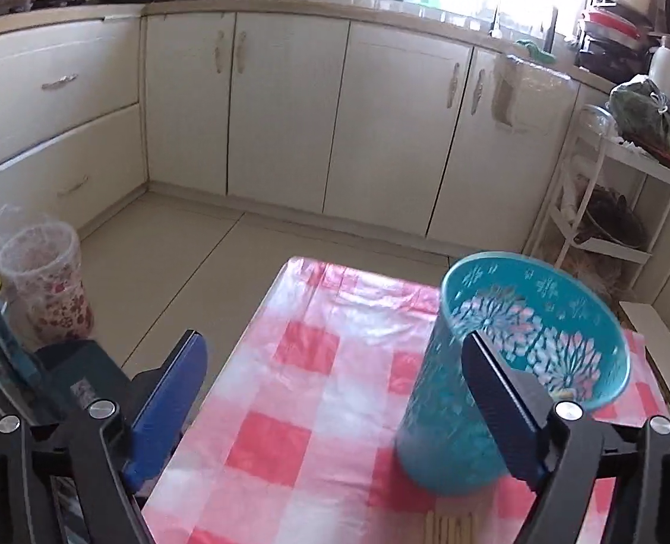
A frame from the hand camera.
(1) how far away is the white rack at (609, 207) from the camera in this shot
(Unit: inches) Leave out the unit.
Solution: 35.6
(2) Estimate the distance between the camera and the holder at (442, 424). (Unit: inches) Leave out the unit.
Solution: 7.7
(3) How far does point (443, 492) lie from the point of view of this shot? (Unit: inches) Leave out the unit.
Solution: 9.2
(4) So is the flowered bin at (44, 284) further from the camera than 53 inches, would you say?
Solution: No
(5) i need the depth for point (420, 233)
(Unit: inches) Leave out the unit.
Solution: 48.4
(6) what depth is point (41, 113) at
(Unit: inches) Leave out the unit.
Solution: 26.6
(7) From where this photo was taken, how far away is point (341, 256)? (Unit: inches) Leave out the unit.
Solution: 47.9
